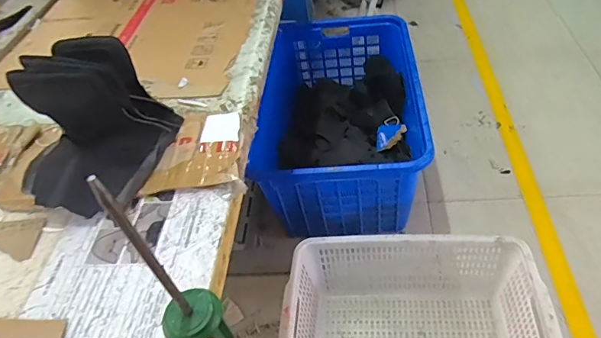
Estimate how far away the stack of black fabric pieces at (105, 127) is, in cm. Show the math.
Edge pixels: (90, 36), (90, 218)
True size ≈ 24.7 cm
Size in pixels = 218 - 36 = 182 px
Focal length ≈ 430 px
Depth = focal length * true size / size in pixels = 430 * 24.7 / 182 = 58.4 cm
